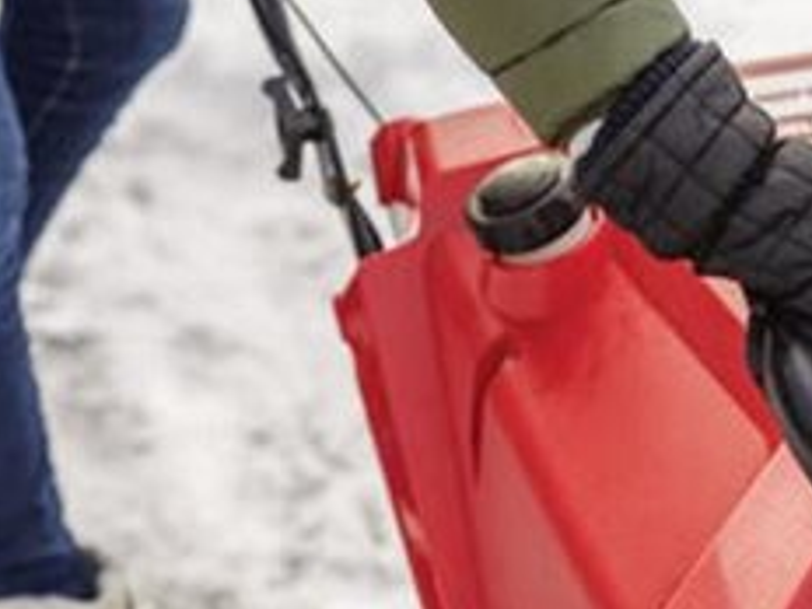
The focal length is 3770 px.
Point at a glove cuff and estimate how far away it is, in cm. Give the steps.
Location: (677, 152)
Edge pixels: (635, 236), (722, 54)
Size in pixels = √((722 − 635)² + (236 − 54)²) = 202 px
Physical size ≈ 9.1 cm
Depth = focal length × physical size ÷ size in pixels = 3770 × 9.1 ÷ 202 = 169.8 cm
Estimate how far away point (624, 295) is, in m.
2.117
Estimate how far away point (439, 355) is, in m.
2.195
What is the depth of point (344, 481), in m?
2.972
